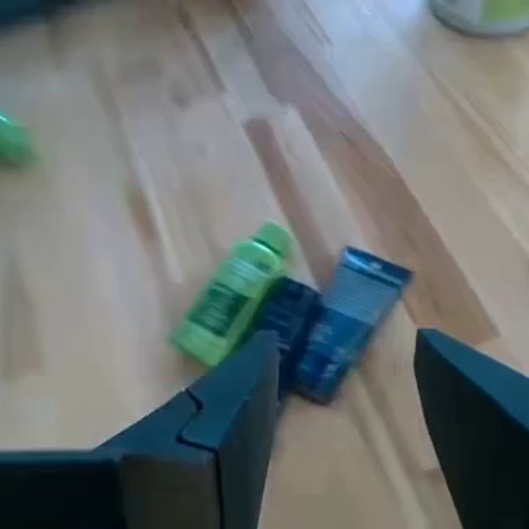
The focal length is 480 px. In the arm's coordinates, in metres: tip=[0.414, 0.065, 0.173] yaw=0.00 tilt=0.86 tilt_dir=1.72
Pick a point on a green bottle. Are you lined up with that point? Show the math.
Green bottle: at (206, 337)
Spot straight below the gripper: (380, 442)
Error right in the picture ≈ -0.096 m
Error up in the picture ≈ 0.055 m
Picture right, in the arm's axes = (cos(yaw), sin(yaw)) = (cos(0.00), sin(0.00)) = (1.000, 0.000)
Picture up, in the arm's axes = (-sin(yaw), cos(yaw)) = (0.000, 1.000)
Move = error right × picture right + error up × picture up = -0.096 × (1.000, 0.000) + 0.055 × (0.000, 1.000) = (-0.096, 0.055) m
New position = tip + move = (0.414, 0.065) + (-0.096, 0.055) = (0.318, 0.120) m
Distance to move = √((-0.096)² + 0.055²) = 0.111 m
Lined up (within 0.02 m)? 0.111 ≥ 0.02, so no
